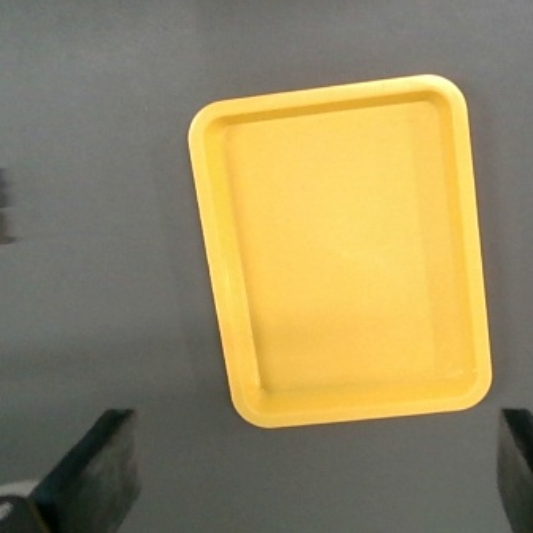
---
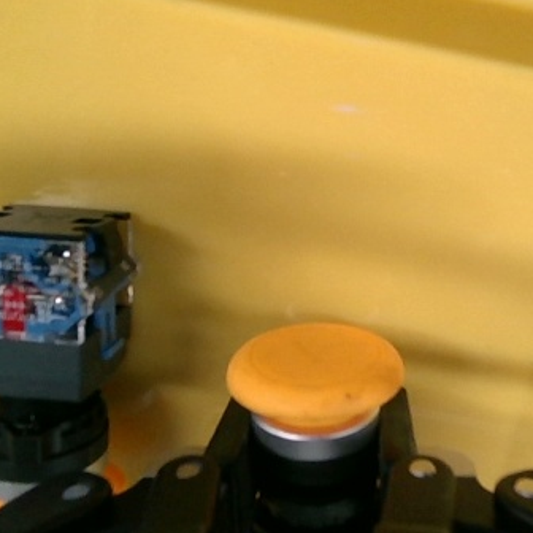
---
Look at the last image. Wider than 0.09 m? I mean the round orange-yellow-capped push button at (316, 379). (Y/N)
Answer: N
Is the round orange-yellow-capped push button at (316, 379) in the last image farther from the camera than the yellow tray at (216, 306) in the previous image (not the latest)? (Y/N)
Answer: N
